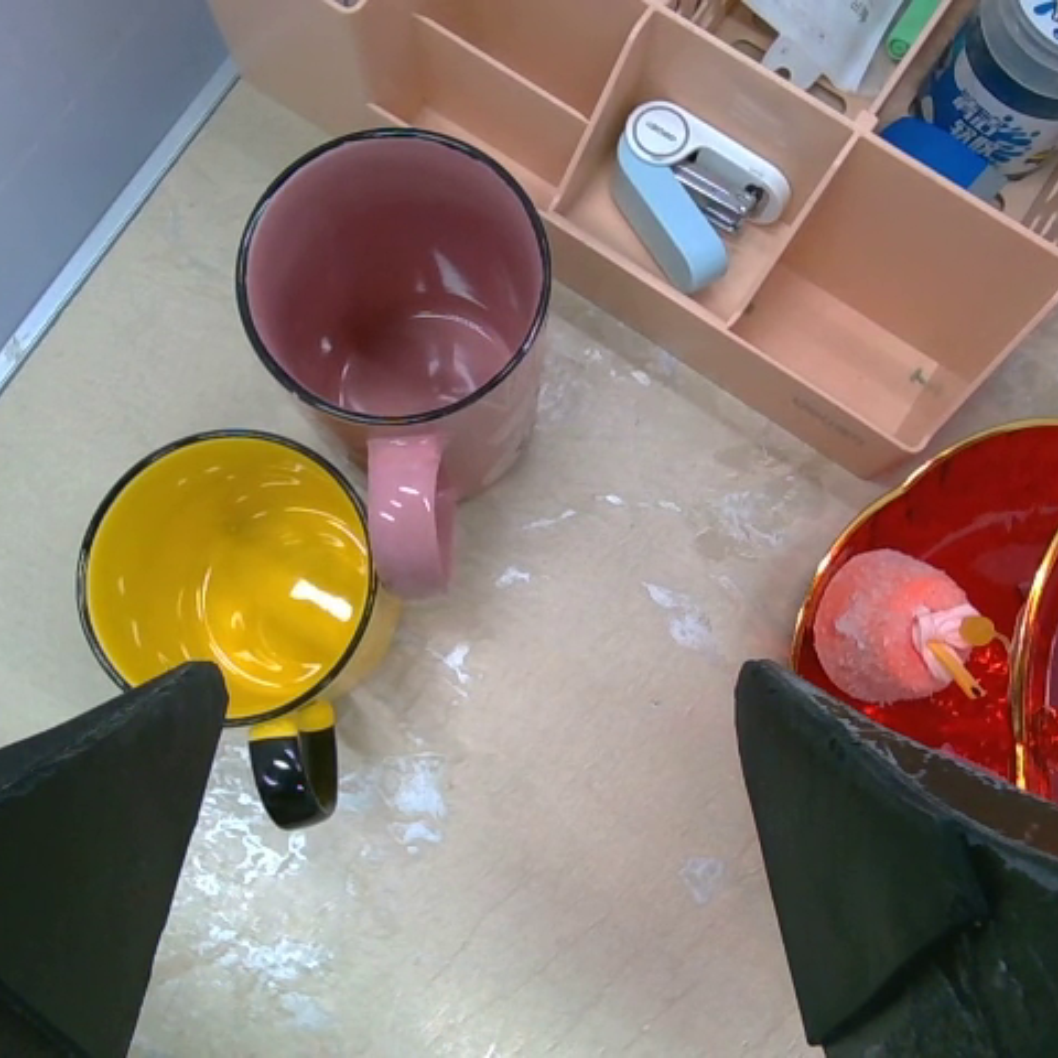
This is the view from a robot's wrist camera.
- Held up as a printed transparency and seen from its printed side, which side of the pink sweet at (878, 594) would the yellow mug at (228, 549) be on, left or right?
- Left
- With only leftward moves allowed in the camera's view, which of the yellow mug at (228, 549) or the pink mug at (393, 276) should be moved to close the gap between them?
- The pink mug
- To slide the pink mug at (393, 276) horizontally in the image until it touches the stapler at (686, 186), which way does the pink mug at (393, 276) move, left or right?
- Right
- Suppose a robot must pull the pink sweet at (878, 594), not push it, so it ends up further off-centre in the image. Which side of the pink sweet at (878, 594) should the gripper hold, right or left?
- Right
